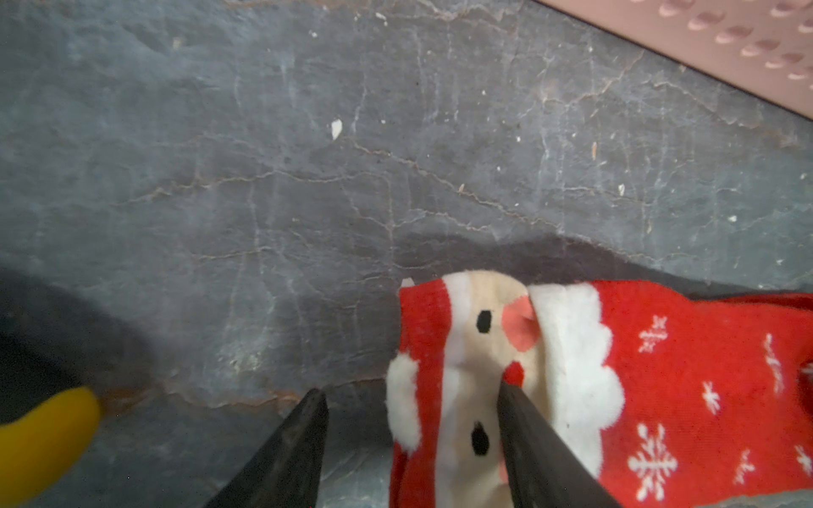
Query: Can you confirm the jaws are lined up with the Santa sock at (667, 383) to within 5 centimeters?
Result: No
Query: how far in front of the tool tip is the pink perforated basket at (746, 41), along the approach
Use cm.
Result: Approx. 7.3 centimeters.
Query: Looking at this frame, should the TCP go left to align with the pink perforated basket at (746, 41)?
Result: No
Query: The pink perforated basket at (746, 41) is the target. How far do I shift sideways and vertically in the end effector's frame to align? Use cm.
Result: The gripper should go 13.4 centimeters right and 10.5 centimeters up.
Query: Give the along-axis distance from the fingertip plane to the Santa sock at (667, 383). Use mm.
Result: 11 millimeters ahead.
